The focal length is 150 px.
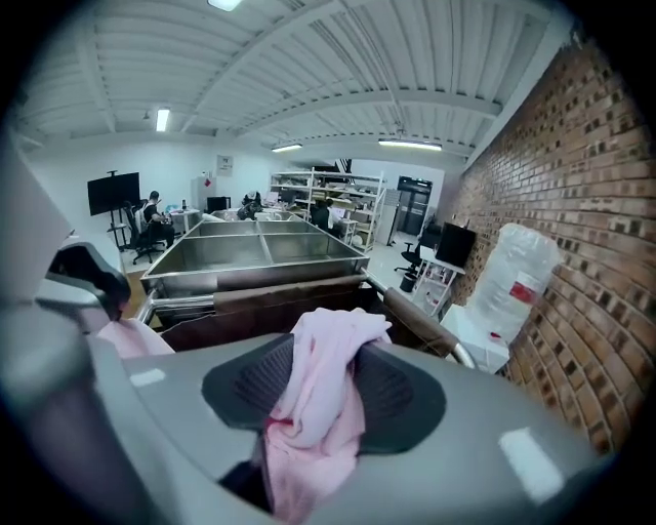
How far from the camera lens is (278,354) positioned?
81 millimetres

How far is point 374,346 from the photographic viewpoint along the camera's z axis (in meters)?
0.087

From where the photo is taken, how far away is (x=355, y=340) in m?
0.094

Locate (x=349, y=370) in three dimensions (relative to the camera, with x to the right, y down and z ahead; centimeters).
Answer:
(1.5, 7.9, 9.5)

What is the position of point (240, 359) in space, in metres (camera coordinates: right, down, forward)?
(-0.042, 0.049, 0.061)

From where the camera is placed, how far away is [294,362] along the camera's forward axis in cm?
9.7

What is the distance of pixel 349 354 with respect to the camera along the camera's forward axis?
0.300ft

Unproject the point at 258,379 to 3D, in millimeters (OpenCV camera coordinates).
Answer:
(-37, 65, 66)

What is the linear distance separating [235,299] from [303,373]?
0.302 m

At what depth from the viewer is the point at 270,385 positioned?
76mm

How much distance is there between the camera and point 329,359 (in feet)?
0.304

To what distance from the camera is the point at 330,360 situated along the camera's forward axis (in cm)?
9.2

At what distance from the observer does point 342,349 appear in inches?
3.68

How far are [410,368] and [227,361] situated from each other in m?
0.086
